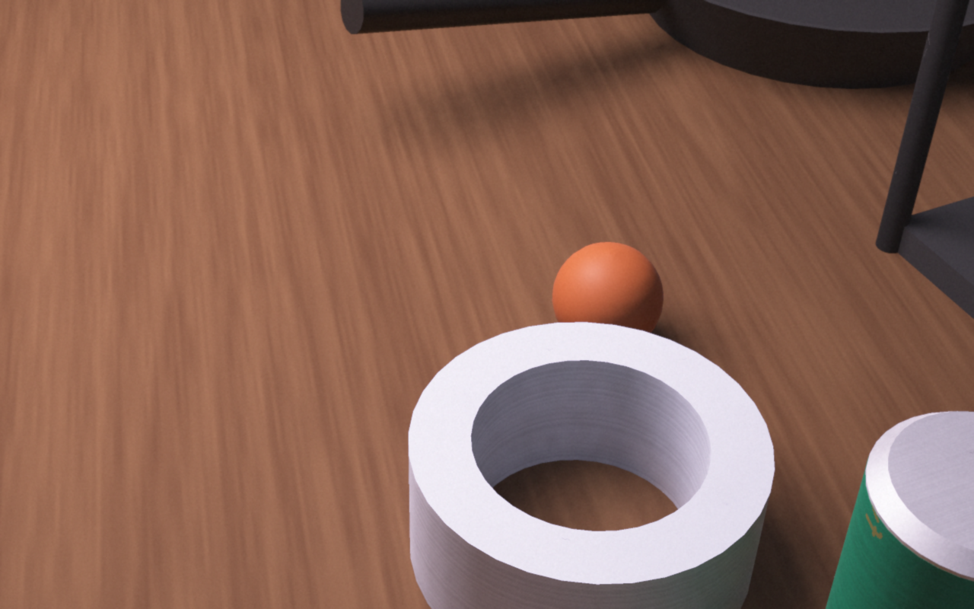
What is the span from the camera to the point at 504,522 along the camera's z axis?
0.417 metres

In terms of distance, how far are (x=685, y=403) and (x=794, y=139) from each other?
25.2 centimetres

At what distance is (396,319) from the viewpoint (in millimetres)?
562

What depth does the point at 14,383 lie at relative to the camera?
52.7 cm

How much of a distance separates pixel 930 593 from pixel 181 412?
298 mm

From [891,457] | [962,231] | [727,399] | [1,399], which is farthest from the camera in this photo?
[962,231]

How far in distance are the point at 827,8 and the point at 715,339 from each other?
0.953ft

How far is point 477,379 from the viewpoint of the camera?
1.524ft

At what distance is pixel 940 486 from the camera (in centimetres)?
31.4

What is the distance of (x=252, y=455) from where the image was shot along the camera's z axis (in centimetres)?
50.1

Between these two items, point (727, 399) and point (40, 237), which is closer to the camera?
point (727, 399)

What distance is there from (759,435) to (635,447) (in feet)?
0.186

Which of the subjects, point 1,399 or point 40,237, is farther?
point 40,237

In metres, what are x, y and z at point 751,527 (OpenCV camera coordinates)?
(0.079, 0.067, 0.420)

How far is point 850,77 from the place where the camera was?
2.295 ft

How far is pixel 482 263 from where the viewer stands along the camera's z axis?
591mm

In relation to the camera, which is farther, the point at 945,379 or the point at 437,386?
the point at 945,379

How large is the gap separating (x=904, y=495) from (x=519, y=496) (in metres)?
0.197

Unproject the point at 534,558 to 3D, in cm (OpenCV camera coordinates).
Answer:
(1.4, 7.3, 40.6)

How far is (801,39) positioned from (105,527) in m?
0.401

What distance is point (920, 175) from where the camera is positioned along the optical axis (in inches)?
22.82

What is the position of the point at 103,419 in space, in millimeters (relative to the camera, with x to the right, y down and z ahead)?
(-140, 42, 513)

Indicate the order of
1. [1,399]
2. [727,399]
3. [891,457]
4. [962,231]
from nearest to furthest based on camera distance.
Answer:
1. [891,457]
2. [727,399]
3. [1,399]
4. [962,231]
